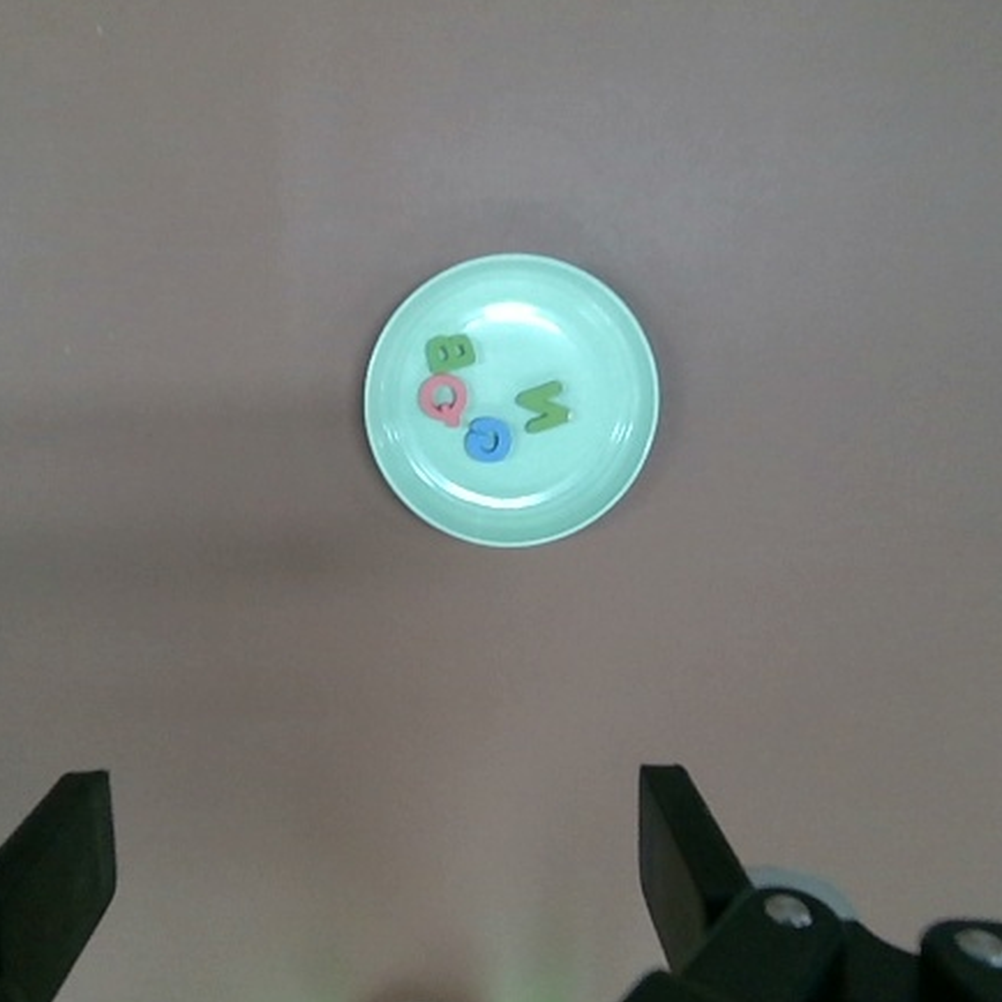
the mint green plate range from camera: 62 cm
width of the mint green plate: 20 cm
